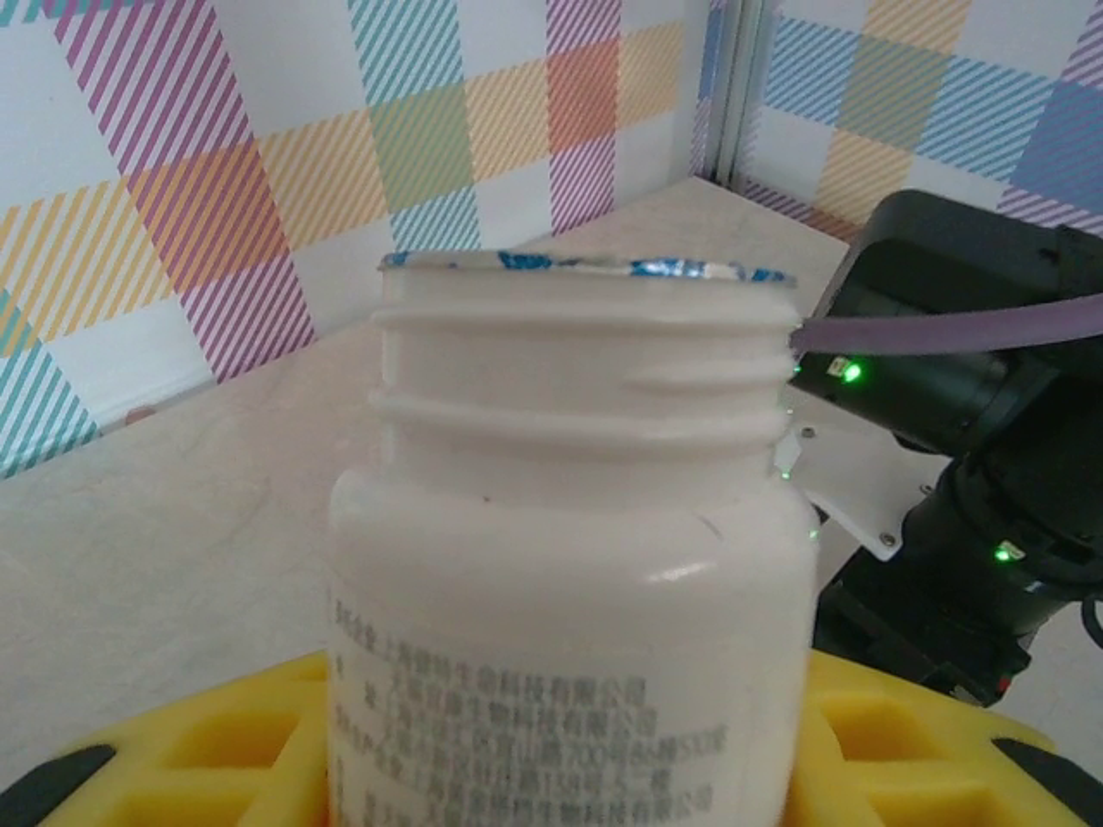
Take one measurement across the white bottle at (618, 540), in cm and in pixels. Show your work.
Physical span: about 4.1 cm
Edge pixels: (330, 540), (816, 540)
Span in pixels = 816 - 330 = 486 px
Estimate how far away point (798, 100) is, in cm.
71.4
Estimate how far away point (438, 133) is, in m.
0.555
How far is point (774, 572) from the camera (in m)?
0.052
